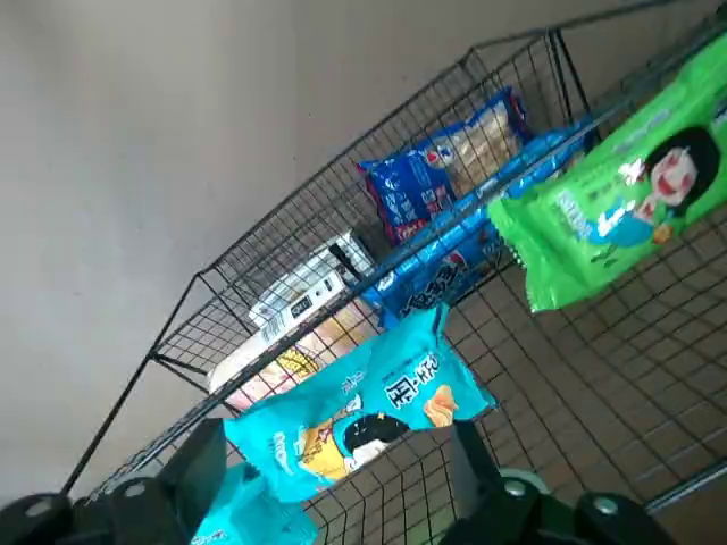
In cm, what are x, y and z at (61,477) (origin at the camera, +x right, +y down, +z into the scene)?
(-46.1, 30.9, 66.4)

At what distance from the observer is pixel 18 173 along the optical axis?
0.566 m

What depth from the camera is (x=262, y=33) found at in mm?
515

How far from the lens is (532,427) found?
0.593 metres

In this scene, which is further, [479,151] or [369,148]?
[369,148]

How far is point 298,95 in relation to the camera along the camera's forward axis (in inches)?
20.81

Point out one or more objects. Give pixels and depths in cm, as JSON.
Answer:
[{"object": "teal chips bag", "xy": [365, 414], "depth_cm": 17.8}, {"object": "green bag", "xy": [620, 206], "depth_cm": 16.1}]

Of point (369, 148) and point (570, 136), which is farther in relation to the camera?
point (369, 148)

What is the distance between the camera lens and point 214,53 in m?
0.523

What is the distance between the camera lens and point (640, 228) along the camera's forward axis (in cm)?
16.5

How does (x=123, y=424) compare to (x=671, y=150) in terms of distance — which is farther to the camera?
(x=123, y=424)

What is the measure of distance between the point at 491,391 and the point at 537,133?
33.2 centimetres

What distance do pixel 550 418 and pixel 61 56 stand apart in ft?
2.540

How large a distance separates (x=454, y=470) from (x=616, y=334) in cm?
51.7

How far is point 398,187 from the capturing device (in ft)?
1.610

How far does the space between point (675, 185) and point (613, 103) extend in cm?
3.8

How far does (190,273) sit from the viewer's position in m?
0.582

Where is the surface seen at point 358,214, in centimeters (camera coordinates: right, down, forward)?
(-0.8, -7.5, 55.0)
